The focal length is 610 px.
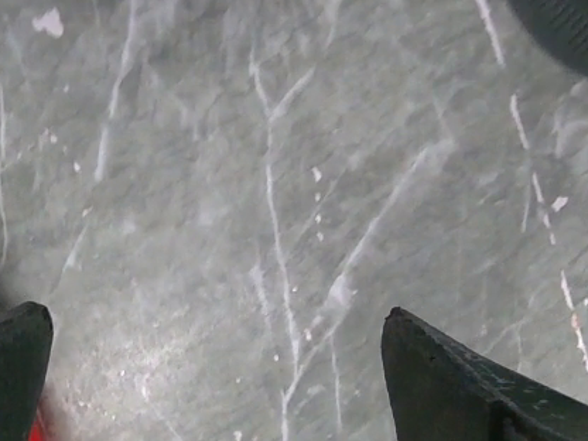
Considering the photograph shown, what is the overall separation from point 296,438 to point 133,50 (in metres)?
0.21

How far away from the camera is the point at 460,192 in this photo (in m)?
0.31

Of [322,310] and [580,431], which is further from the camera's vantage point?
[322,310]

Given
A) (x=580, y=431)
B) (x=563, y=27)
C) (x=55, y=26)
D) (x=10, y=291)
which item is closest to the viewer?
(x=580, y=431)

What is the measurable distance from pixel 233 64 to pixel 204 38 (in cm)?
1.7

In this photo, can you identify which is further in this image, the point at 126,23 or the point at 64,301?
the point at 64,301

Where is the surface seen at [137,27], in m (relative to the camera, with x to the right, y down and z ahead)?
(-0.068, -0.083, 0.261)

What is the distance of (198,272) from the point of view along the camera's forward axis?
0.963 feet

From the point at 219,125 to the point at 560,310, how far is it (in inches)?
8.26

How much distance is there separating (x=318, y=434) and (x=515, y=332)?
0.12 m

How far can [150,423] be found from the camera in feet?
1.01

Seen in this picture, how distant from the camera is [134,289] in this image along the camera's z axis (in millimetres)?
289

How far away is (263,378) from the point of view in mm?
315

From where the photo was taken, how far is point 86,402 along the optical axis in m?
0.30

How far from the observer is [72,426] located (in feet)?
0.98

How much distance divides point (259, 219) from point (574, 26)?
0.560 feet

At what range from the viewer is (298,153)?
11.41 inches

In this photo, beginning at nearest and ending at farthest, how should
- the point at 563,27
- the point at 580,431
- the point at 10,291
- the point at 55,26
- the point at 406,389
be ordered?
the point at 580,431, the point at 406,389, the point at 55,26, the point at 10,291, the point at 563,27

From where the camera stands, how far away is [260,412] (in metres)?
0.32

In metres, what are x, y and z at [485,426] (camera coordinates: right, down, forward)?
(0.027, 0.029, 0.088)

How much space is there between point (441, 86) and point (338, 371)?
152 millimetres

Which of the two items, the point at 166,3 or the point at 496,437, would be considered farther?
the point at 166,3

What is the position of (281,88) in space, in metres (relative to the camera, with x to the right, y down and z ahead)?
(-0.006, -0.060, 0.281)
